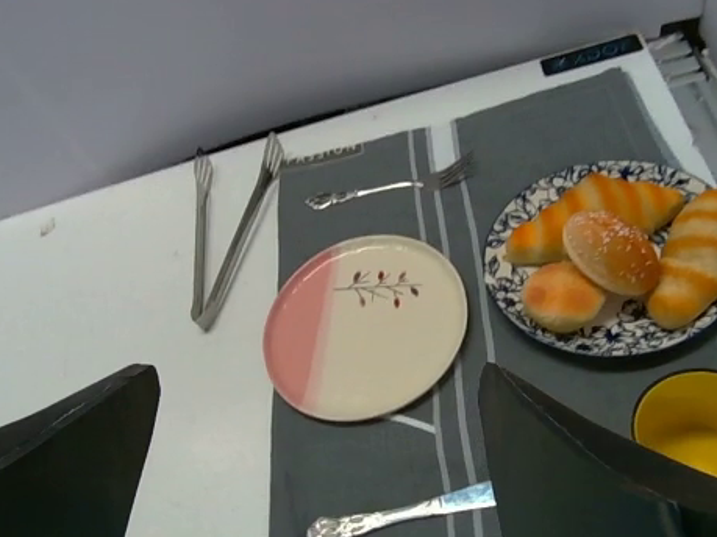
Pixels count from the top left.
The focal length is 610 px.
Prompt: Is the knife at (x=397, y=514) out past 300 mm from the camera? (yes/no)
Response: Yes

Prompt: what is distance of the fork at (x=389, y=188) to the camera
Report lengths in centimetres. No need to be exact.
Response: 70 cm

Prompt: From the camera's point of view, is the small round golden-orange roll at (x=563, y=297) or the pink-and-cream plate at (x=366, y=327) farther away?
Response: The pink-and-cream plate

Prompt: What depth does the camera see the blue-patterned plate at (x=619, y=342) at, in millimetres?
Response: 504 mm

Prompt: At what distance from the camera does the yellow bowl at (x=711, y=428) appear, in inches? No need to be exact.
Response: 17 in

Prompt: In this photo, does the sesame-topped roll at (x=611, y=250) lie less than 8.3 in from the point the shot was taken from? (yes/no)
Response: No

